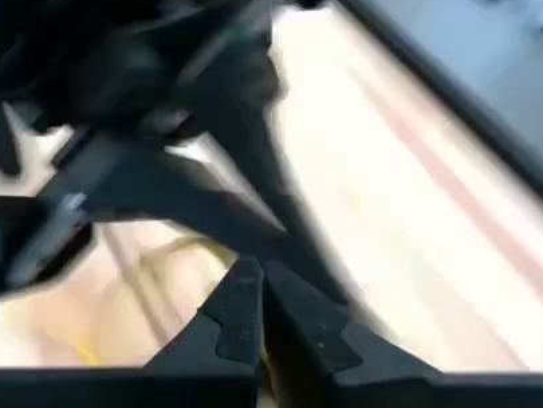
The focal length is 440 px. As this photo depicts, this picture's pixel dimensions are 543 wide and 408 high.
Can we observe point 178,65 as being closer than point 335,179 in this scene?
Yes

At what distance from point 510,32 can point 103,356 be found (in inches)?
96.33

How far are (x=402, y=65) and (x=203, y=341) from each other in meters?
0.473

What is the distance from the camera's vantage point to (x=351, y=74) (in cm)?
45.6

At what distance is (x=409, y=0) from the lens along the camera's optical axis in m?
2.108

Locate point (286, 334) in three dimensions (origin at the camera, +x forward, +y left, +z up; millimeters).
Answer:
(80, -2, -24)

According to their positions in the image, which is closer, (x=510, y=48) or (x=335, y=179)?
(x=335, y=179)

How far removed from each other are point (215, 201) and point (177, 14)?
53 millimetres

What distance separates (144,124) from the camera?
0.405ft

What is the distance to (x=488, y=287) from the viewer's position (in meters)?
0.357

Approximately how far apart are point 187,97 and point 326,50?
1.264ft

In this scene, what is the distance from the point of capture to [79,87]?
0.372 feet

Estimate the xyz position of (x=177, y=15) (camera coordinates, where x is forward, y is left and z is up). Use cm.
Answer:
(11.6, 2.6, 5.1)

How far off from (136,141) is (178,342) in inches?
2.94

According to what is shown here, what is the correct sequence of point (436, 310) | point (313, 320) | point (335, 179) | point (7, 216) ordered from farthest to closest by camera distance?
1. point (335, 179)
2. point (436, 310)
3. point (7, 216)
4. point (313, 320)

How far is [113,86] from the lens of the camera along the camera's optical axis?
0.110 metres

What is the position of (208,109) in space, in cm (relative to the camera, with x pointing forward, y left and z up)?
(11.5, 1.7, 2.5)

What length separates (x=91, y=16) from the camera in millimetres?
111

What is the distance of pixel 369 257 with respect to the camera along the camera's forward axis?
1.127 ft

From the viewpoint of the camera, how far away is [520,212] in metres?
0.411

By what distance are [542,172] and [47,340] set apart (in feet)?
1.406

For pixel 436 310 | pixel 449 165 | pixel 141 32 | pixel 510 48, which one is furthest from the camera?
pixel 510 48

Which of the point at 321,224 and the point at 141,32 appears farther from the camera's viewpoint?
the point at 321,224
